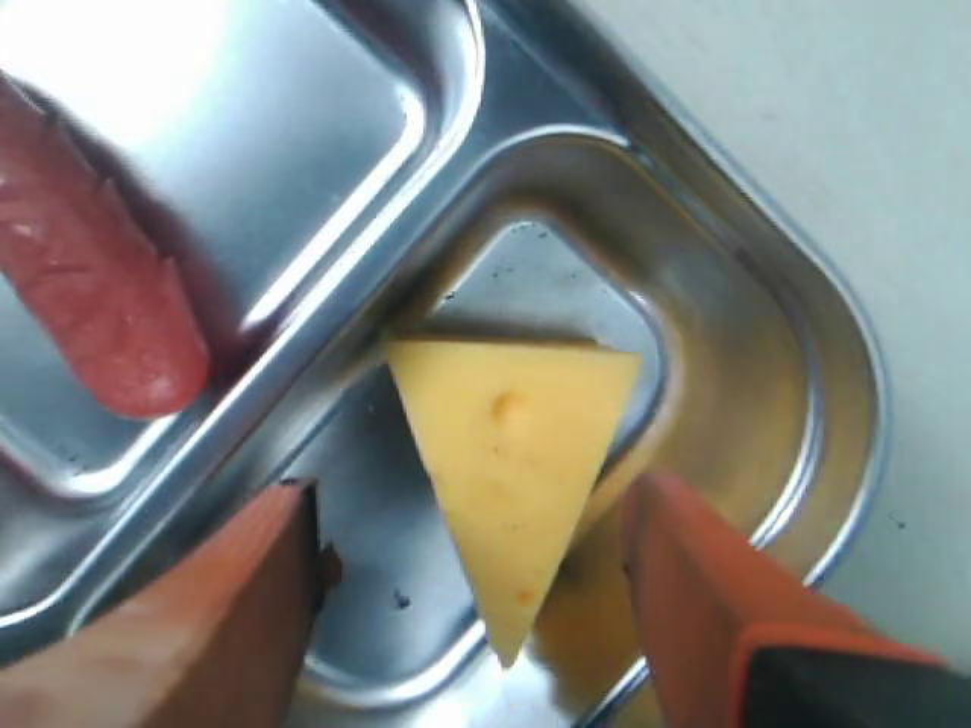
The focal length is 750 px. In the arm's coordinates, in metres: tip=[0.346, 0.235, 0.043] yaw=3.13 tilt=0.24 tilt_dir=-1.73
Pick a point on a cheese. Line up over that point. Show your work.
Cheese: pixel (515, 457)
Where the gripper would land: (471, 470)
Error right in the image ≈ 0.008 m
Error up in the image ≈ 0.003 m
Image right, in the arm's axes = (cos(yaw), sin(yaw)) = (cos(3.13), sin(3.13)) = (-1.000, 0.012)
Image up, in the arm's axes = (-sin(yaw), cos(yaw)) = (-0.012, -1.000)
Move = error right × image right + error up × image up = 0.008 × (-1.000, 0.012) + 0.003 × (-0.012, -1.000) = (-0.008, -0.003) m
Target = tip + move = (0.346, 0.235) + (-0.008, -0.003) = (0.338, 0.232) m
Length of the move = √((-0.008)² + (-0.003)²) = 0.009 m
Lined up before moving (within 0.02 m)? 0.009 < 0.02, so yes
